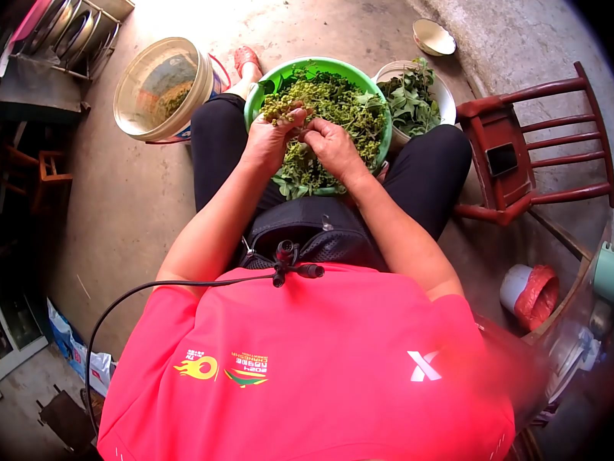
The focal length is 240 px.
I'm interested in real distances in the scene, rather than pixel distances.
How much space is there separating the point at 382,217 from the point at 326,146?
13.2 cm

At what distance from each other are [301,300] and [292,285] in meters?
0.022

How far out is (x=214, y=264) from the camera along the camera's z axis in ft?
0.990

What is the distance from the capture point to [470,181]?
77.9 centimetres

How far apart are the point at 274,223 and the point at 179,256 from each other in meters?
0.140

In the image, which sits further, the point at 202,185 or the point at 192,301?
the point at 202,185

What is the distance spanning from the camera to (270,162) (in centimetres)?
34.7

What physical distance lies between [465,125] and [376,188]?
1.629 feet

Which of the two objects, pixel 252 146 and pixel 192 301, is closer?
pixel 192 301

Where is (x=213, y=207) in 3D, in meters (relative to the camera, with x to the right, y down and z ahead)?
(-0.132, -0.033, 0.315)

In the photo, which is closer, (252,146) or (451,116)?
(252,146)

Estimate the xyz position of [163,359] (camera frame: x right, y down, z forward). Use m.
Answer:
(-0.121, 0.111, 0.152)

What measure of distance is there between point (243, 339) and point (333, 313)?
3.34 inches

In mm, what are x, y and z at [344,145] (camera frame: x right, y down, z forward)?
(57, -126, 334)

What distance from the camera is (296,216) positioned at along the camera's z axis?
0.318m

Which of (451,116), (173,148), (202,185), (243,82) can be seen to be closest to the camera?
(202,185)

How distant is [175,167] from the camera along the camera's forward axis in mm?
806

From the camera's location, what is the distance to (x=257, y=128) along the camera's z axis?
33.8cm

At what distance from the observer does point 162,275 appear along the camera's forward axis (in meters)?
0.280

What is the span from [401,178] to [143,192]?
0.969m

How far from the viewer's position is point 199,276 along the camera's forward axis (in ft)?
0.953

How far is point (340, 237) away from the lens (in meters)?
0.290

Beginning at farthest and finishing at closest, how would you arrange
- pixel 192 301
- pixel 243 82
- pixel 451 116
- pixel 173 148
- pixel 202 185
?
pixel 173 148
pixel 243 82
pixel 451 116
pixel 202 185
pixel 192 301
